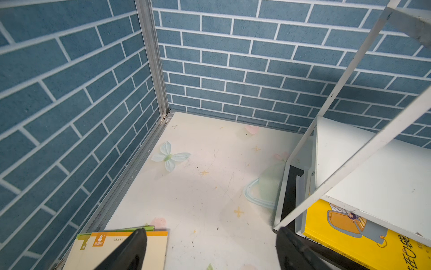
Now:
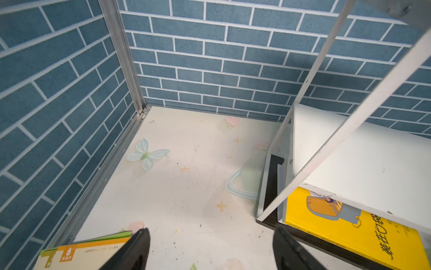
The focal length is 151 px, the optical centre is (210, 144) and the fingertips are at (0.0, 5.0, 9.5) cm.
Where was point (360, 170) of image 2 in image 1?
[387, 188]
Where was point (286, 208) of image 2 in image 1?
[305, 219]
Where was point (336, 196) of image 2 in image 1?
[359, 212]
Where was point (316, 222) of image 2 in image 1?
[337, 237]
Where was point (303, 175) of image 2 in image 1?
[325, 187]
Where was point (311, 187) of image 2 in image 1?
[333, 201]
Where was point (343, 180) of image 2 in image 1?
[368, 196]
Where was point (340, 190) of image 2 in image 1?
[364, 206]
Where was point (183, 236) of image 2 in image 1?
[201, 237]
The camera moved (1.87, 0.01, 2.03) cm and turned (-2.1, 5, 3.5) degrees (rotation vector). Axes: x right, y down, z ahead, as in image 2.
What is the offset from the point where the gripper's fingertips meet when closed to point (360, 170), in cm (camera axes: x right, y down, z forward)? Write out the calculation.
In image 1: (387, 188)
Lens distortion: small
With the camera's turn undone = (387, 188) rotated by (2.1, -5, -3.5) degrees = (359, 169)
Disparity in x = 359 − 360 = -1 px, too small to triangulate
Estimated depth ≈ 23.1 cm
Right of the camera ≈ 23.0 cm
Down from the camera ≈ 3.7 cm
Offset = (right, down, depth) − fingertips = (23.0, 3.7, 23.1) − (0.0, 5.0, 9.5) = (23.0, -1.3, 13.6) cm
Between the fingers? no
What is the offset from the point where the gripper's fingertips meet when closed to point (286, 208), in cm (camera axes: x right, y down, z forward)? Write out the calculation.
In image 1: (305, 219)
Lens distortion: small
With the camera's turn undone = (305, 219) rotated by (2.1, -5, -3.5) degrees = (290, 204)
Disparity in x = 290 − 286 = 4 px, too small to triangulate
Estimated depth ≈ 27.0 cm
Right of the camera ≈ 13.6 cm
Down from the camera ≈ 10.7 cm
Offset = (right, down, depth) − fingertips = (13.6, 10.7, 27.0) − (0.0, 5.0, 9.5) = (13.6, 5.7, 17.5) cm
Between the fingers? no
